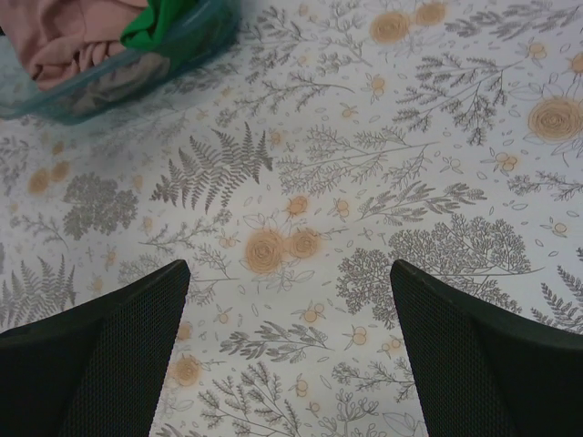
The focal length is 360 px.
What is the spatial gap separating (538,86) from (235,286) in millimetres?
328

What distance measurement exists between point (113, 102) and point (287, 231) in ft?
0.988

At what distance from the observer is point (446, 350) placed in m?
0.095

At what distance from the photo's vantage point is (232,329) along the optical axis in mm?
346

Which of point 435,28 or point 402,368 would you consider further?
point 435,28

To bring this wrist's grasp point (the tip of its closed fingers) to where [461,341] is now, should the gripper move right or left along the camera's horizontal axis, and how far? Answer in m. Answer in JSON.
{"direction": "right", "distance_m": 0.043}

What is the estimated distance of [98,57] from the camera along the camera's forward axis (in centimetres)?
43.1

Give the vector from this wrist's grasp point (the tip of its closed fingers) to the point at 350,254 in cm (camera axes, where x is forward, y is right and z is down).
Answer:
(17.6, 5.4, 1.0)

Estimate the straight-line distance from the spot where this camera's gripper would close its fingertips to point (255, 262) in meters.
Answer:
0.210

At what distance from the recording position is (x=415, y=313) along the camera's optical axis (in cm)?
11.9

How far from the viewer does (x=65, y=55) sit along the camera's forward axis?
454 millimetres

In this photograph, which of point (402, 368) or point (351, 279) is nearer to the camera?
point (402, 368)

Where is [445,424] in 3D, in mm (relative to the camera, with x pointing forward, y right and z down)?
(96, 42, 55)

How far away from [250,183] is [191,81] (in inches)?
6.66

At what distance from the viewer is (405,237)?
0.313 metres

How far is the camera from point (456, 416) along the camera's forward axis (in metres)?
0.090

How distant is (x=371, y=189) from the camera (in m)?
0.333

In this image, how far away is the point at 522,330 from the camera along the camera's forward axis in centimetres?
7.7

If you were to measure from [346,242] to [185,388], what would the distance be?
212mm

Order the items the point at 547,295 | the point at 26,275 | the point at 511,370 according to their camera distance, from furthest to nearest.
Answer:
the point at 26,275, the point at 547,295, the point at 511,370

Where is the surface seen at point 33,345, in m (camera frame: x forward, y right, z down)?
(0.062, -0.046, 0.022)

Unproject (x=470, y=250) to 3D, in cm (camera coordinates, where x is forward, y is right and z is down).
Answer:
(29.3, 14.7, 2.3)

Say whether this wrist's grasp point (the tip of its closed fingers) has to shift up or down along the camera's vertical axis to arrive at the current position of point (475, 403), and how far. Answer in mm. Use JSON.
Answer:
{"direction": "down", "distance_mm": 22}

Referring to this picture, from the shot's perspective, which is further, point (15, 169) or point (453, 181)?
point (15, 169)

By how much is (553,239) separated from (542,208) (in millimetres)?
26

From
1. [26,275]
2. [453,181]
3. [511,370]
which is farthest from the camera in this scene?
[26,275]

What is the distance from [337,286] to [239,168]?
0.542 feet
